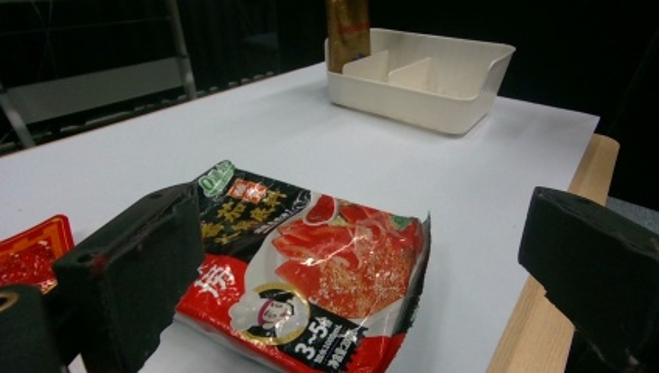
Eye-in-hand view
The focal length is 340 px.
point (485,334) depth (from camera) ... 0.204 metres
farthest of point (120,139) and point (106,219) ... Point (120,139)
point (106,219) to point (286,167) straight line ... 0.172 metres
